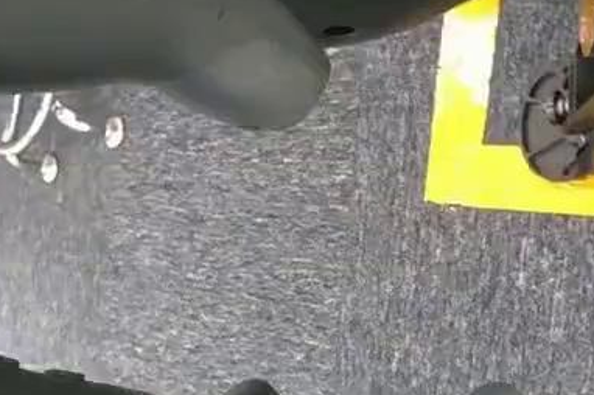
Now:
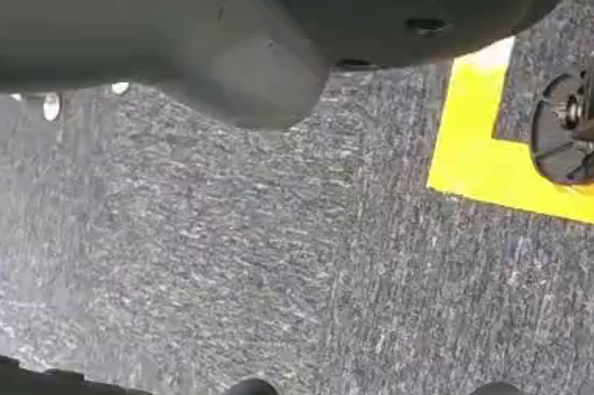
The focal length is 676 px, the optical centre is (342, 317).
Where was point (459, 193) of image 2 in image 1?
[457, 203]
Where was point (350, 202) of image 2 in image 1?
[351, 225]
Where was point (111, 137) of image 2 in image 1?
[109, 191]
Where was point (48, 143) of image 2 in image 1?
[49, 205]
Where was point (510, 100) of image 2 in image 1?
[497, 105]
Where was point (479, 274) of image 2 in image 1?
[487, 280]
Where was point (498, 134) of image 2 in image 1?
[489, 140]
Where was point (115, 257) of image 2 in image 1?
[124, 308]
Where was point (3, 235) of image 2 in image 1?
[13, 300]
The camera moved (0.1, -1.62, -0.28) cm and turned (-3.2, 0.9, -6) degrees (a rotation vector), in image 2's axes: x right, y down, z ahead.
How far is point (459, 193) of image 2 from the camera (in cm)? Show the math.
In image 1: (457, 203)
Lens distortion: small
Corrected for the turn = (457, 203) rotated by (3.2, -0.9, 6) degrees = (461, 176)
Shift in y = 176 - 193 = -17 px
Pixels from centre = 176 - 317 = -141 px
Depth = (focal length · move down - pixels from centre · move ahead) / shift = (676 · (-1.62) - (-141) · (-0.28)) / (-17) = (-1095.12 - 39.48) / (-17) = -1134.6 / (-17) = 66.7 cm
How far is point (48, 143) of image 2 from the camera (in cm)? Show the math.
In image 1: (49, 205)
Lens distortion: small
Corrected for the turn = (49, 205) rotated by (3.2, -0.9, 6) degrees = (48, 134)
Shift in y = 134 - 143 = -9 px, too small to triangulate
Estimated depth ≈ 111.6 cm
